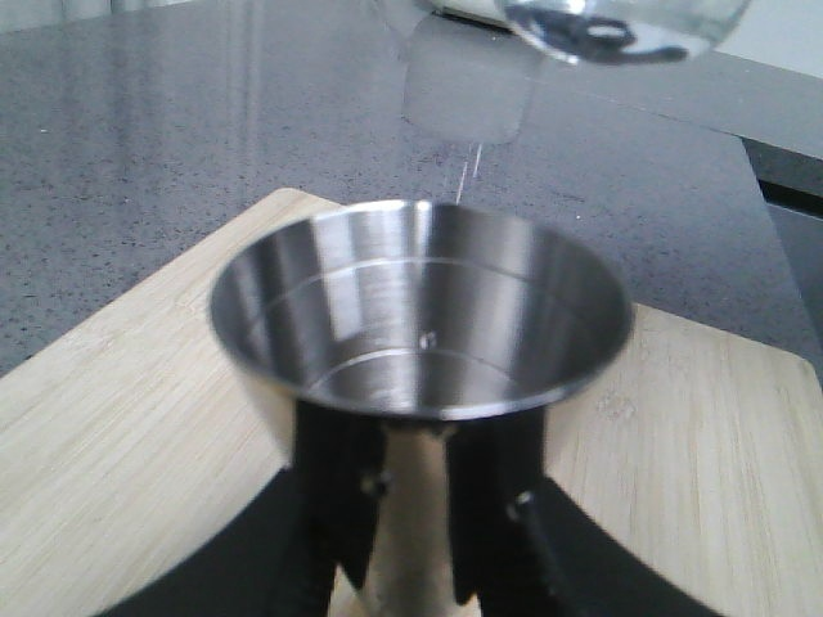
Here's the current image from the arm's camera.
1. how far is the open cup at (423, 321) away from the gripper tips
Measure in centimetres.
About 2.6cm.
